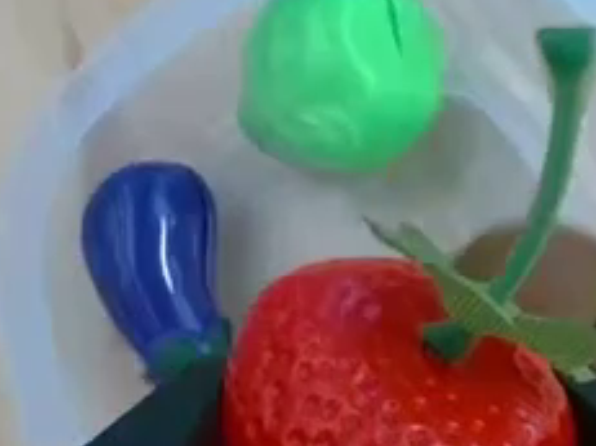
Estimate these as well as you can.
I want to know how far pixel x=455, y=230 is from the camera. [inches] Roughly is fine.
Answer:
Close to 9 inches.
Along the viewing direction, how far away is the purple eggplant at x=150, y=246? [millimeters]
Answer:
Close to 215 millimeters.
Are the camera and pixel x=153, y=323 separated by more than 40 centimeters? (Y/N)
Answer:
N
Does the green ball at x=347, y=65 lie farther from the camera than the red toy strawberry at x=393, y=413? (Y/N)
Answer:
Y
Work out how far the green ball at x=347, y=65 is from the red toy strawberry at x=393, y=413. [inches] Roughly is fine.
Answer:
Close to 5 inches.
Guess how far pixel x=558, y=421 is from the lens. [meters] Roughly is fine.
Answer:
It's roughly 0.08 meters from the lens.
